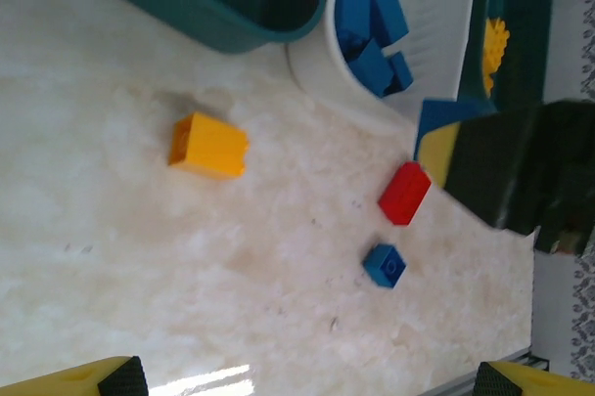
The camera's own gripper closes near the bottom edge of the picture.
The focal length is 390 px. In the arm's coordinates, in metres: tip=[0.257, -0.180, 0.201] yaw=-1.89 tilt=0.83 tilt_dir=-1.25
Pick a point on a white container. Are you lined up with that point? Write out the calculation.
White container: pixel (434, 44)
Where the gripper would land if lowered vertically: (107, 293)
Gap right in the picture ~ 0.275 m
Gap up in the picture ~ 0.225 m
Picture right, in the arm's axes = (cos(yaw), sin(yaw)) = (cos(-1.89), sin(-1.89)) = (-0.314, -0.949)
Picture up, in the arm's axes = (-sin(yaw), cos(yaw)) = (0.949, -0.314)
Move = gap right * picture right + gap up * picture up = 0.275 * (-0.314, -0.949) + 0.225 * (0.949, -0.314) = (0.127, -0.332) m
Target = tip + move = (0.257, -0.180) + (0.127, -0.332) = (0.384, -0.512) m
Distance to move = sqrt(0.127**2 + (-0.332)**2) = 0.355 m
Lined up (within 0.02 m)? 0.355 >= 0.02, so no
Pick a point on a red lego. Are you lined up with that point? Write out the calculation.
Red lego: pixel (401, 199)
Where the gripper would land if lowered vertically: (107, 293)
Gap right in the picture ~ 0.258 m
Gap up in the picture ~ 0.073 m
Picture right, in the arm's axes = (cos(yaw), sin(yaw)) = (cos(-1.89), sin(-1.89)) = (-0.314, -0.949)
Picture up, in the arm's axes = (-sin(yaw), cos(yaw)) = (0.949, -0.314)
Move = gap right * picture right + gap up * picture up = 0.258 * (-0.314, -0.949) + 0.073 * (0.949, -0.314) = (-0.012, -0.268) m
Target = tip + move = (0.257, -0.180) + (-0.012, -0.268) = (0.245, -0.448) m
Distance to move = sqrt((-0.012)**2 + (-0.268)**2) = 0.268 m
Lined up (within 0.02 m)? 0.268 >= 0.02, so no
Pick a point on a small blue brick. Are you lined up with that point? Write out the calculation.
Small blue brick: pixel (384, 263)
Where the gripper would land if lowered vertically: (107, 293)
Gap right in the picture ~ 0.234 m
Gap up in the picture ~ 0.011 m
Picture right, in the arm's axes = (cos(yaw), sin(yaw)) = (cos(-1.89), sin(-1.89)) = (-0.314, -0.949)
Picture up, in the arm's axes = (-sin(yaw), cos(yaw)) = (0.949, -0.314)
Move = gap right * picture right + gap up * picture up = 0.234 * (-0.314, -0.949) + 0.011 * (0.949, -0.314) = (-0.063, -0.226) m
Target = tip + move = (0.257, -0.180) + (-0.063, -0.226) = (0.194, -0.406) m
Distance to move = sqrt((-0.063)**2 + (-0.226)**2) = 0.235 m
Lined up (within 0.02 m)? 0.235 >= 0.02, so no
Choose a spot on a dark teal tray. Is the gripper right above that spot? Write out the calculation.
Dark teal tray: pixel (233, 26)
Where the gripper would land if lowered vertically: (107, 293)
Gap right in the picture ~ 0.050 m
Gap up in the picture ~ 0.157 m
Picture right, in the arm's axes = (cos(yaw), sin(yaw)) = (cos(-1.89), sin(-1.89)) = (-0.314, -0.949)
Picture up, in the arm's axes = (-sin(yaw), cos(yaw)) = (0.949, -0.314)
Move = gap right * picture right + gap up * picture up = 0.050 * (-0.314, -0.949) + 0.157 * (0.949, -0.314) = (0.133, -0.097) m
Target = tip + move = (0.257, -0.180) + (0.133, -0.097) = (0.390, -0.277) m
Distance to move = sqrt(0.133**2 + (-0.097)**2) = 0.165 m
Lined up (within 0.02 m)? 0.165 >= 0.02, so no
